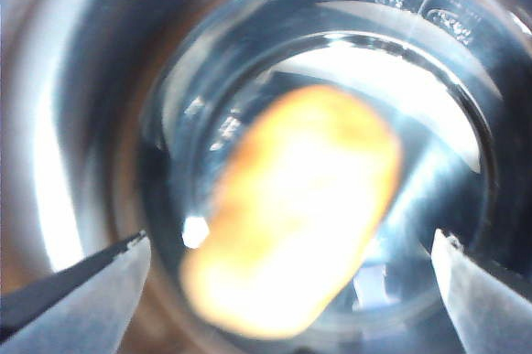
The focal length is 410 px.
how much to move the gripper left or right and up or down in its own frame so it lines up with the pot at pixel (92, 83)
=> Shift 8cm to the left and 4cm up.
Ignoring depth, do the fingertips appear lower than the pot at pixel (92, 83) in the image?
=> Yep.
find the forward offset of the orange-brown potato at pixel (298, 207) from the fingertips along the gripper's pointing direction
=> Approximately 3cm.
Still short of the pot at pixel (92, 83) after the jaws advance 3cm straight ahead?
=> yep
